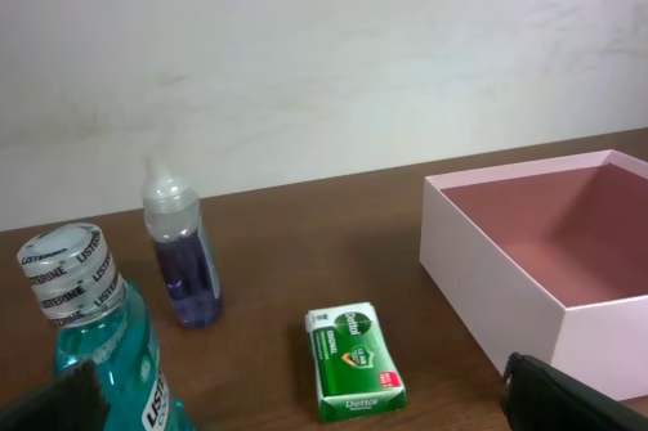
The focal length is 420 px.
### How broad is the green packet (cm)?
5.2

